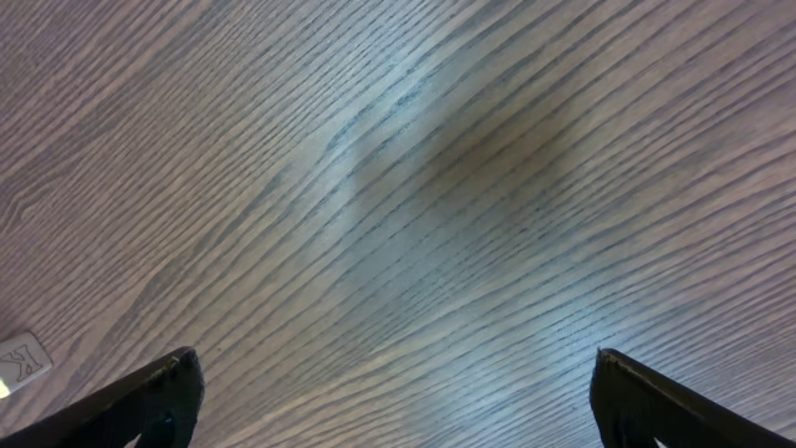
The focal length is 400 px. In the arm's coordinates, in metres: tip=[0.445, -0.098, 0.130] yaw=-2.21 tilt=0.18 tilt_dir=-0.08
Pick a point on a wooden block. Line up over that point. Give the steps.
Wooden block: pixel (26, 362)
Where the gripper would land: (418, 218)
Error right in the picture ≈ -0.264 m
Error up in the picture ≈ -0.109 m
Picture right, in the arm's axes = (cos(yaw), sin(yaw)) = (cos(-2.21), sin(-2.21)) = (-0.597, -0.803)
Picture up, in the arm's axes = (-sin(yaw), cos(yaw)) = (0.803, -0.597)
Move = error right × picture right + error up × picture up = -0.264 × (-0.597, -0.803) + (-0.109) × (0.803, -0.597) = (0.070, 0.277) m
Target = tip + move = (0.445, -0.098) + (0.070, 0.277) = (0.515, 0.179) m
Distance to move = √(0.070² + 0.277²) = 0.286 m
Lined up already (within 0.02 m)? 0.286 ≥ 0.02, so no
